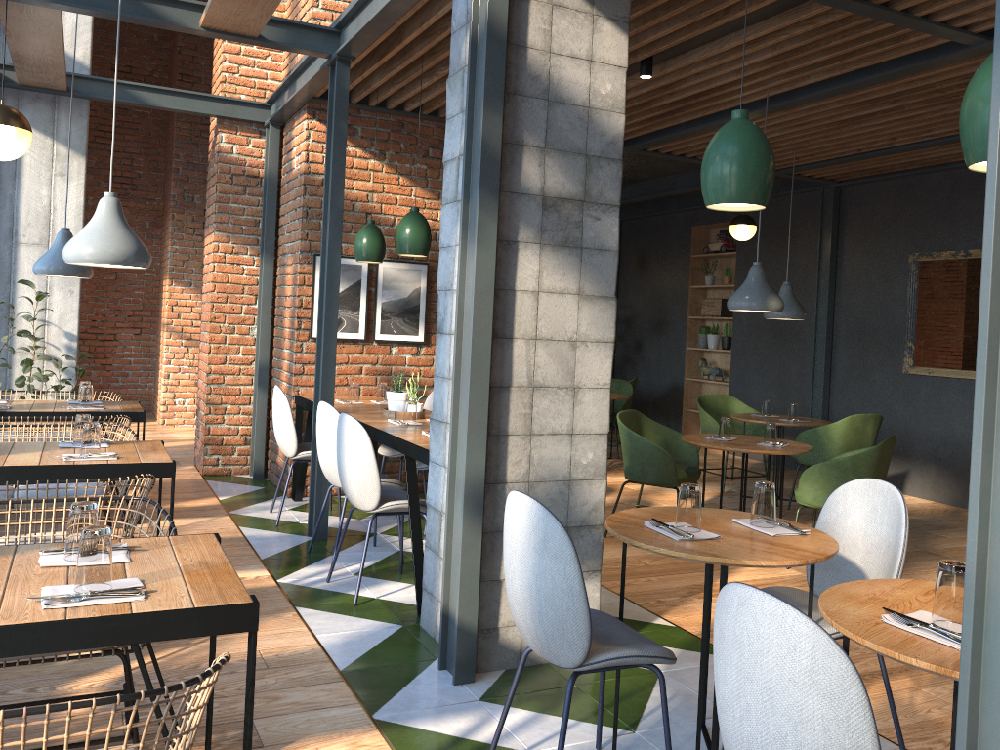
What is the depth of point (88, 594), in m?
1.908
